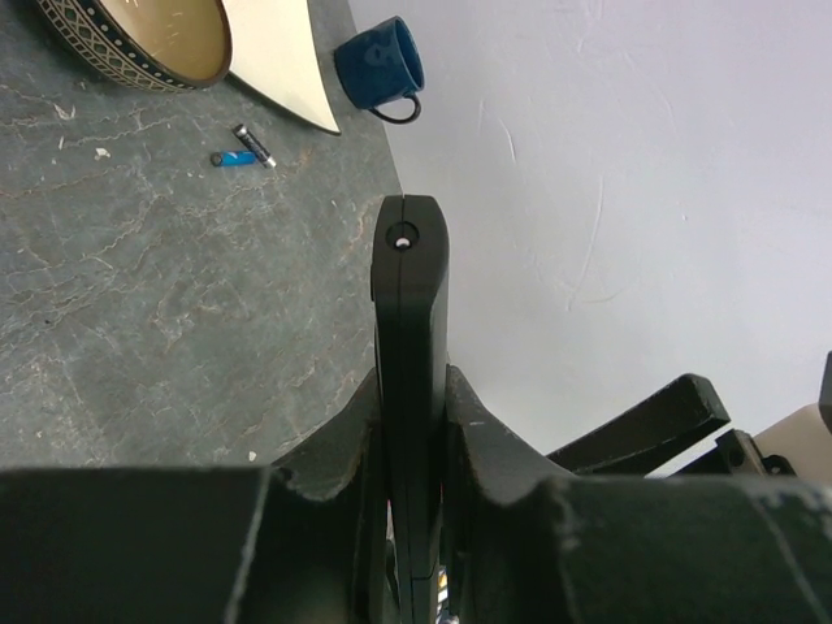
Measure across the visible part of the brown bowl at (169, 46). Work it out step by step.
Actual size ≈ 9.0 cm
Opposite edges: (72, 46), (230, 46)
Apparent size = 230 - 72 = 158 px
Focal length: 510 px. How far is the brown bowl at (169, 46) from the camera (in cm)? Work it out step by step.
Distance from the camera = focal length × actual size / apparent size = 510 × 9.0 / 158 = 29.1 cm
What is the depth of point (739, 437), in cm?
19.1
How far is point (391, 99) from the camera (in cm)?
64.2
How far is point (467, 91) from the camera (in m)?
0.734
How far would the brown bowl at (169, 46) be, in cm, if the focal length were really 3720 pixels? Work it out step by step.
Distance from the camera = focal length × actual size / apparent size = 3720 × 9.0 / 158 = 211.9 cm
